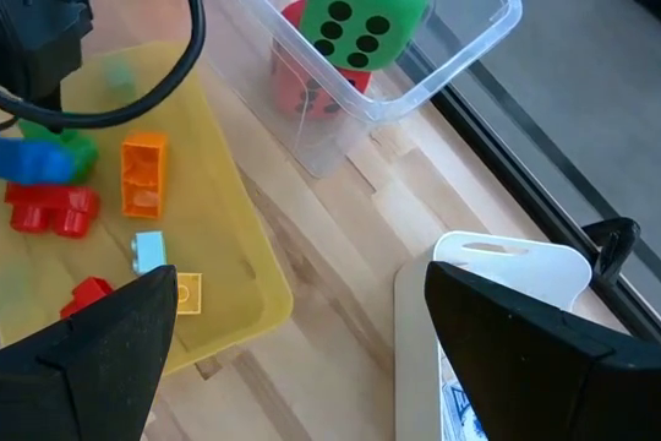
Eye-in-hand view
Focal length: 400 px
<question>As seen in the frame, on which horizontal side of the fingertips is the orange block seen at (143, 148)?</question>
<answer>left</answer>
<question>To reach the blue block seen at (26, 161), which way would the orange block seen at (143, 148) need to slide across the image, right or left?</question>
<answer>left</answer>
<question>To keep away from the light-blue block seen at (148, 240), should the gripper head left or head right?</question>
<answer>right</answer>
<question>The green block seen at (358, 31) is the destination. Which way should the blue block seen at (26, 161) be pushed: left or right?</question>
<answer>right</answer>
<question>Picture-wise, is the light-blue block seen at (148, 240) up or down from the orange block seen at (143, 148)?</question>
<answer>down</answer>
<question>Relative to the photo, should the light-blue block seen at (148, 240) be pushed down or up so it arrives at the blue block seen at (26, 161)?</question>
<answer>up</answer>
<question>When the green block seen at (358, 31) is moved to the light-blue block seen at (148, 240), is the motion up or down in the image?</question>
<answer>down</answer>
